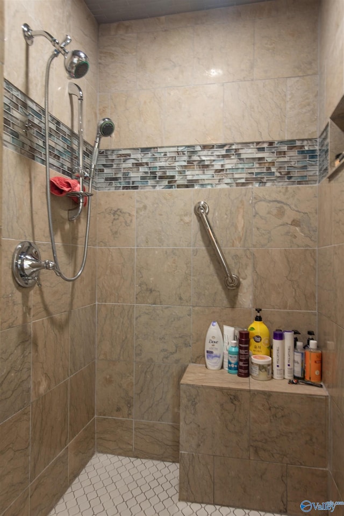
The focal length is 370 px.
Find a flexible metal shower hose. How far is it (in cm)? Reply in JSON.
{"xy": [49, 193], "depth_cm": 142.3}
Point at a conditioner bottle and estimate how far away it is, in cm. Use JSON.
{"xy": [278, 355], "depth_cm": 175.5}
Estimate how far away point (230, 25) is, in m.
1.92
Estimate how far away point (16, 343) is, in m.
1.39
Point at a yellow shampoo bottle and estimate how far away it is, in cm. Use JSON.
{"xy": [259, 337], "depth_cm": 180.2}
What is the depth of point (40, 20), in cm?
150.4
